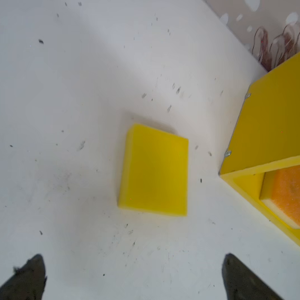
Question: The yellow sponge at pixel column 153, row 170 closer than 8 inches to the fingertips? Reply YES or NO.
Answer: YES

